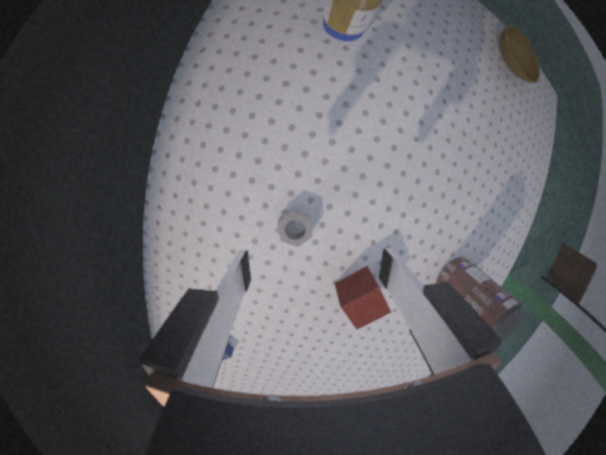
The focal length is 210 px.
The distance of the nut @ (295,237) from the can @ (483,295) is about 8.6 in.
From the viewpoint of this photo, the can @ (483,295) is 6.5 in away.
Ranking the block @ (361,298) and the spot at (545,215) by depth, the farther comes out as the spot at (545,215).
